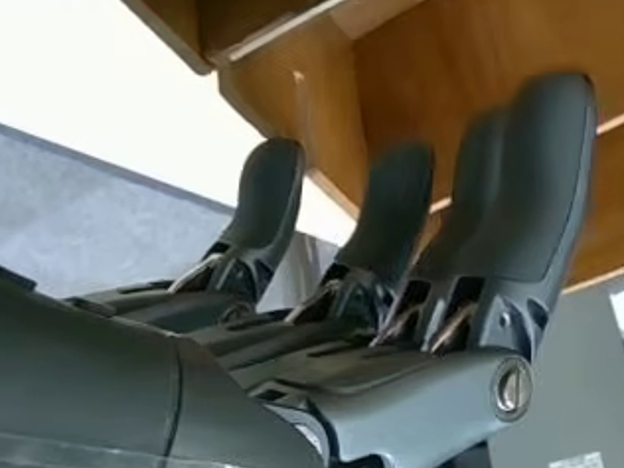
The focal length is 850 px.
<question>Say the depth of the spot at x=190, y=40. [inches]</question>
<answer>Approximately 6.4 inches</answer>
<question>Could you estimate how far the spot at x=445, y=133 is from the camera in inches?</question>
<answer>Approximately 7.6 inches</answer>
<question>Need depth of the spot at x=621, y=208 from the camera. [inches]</question>
<answer>Approximately 7.1 inches</answer>
<question>At what distance from the camera does the spot at x=97, y=273 appear in inches?</question>
<answer>Approximately 82.3 inches</answer>
<question>At what distance from the camera does the spot at x=358, y=24 appear in inches?</question>
<answer>Approximately 8.3 inches</answer>
<question>Report the depth value at the spot at x=372, y=36. [inches]</question>
<answer>Approximately 8.3 inches</answer>
